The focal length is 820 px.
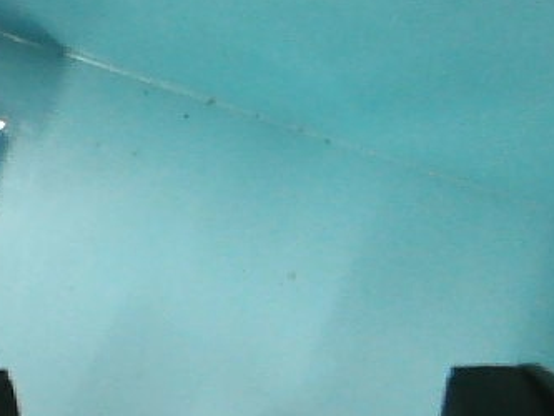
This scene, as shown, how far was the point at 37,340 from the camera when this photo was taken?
0.665 feet

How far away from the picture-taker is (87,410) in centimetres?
19.7

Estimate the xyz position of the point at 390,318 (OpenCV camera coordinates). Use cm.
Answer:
(2.8, 2.7, 20.4)

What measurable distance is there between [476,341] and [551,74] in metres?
0.07

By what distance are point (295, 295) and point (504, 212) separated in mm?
57

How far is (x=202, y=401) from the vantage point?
198 millimetres

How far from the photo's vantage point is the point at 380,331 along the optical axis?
0.666ft

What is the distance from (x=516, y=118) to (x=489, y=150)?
0.63 inches

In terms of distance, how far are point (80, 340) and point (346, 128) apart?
0.09 metres

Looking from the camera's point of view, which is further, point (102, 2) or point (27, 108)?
point (27, 108)

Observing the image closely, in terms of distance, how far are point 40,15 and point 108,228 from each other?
0.06 metres

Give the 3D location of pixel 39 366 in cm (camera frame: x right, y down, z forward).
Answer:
(-5.9, 3.9, 20.0)

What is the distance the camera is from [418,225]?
21.3 centimetres

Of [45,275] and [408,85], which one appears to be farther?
[45,275]

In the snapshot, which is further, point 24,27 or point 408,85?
point 24,27

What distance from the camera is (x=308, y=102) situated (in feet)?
0.68

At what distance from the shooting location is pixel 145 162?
21.8 centimetres

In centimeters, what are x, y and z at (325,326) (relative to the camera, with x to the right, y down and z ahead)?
(1.2, 2.9, 20.3)

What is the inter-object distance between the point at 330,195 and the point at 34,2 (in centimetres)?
9.2

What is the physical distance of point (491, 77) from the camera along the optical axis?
0.18m

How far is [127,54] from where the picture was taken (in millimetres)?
218
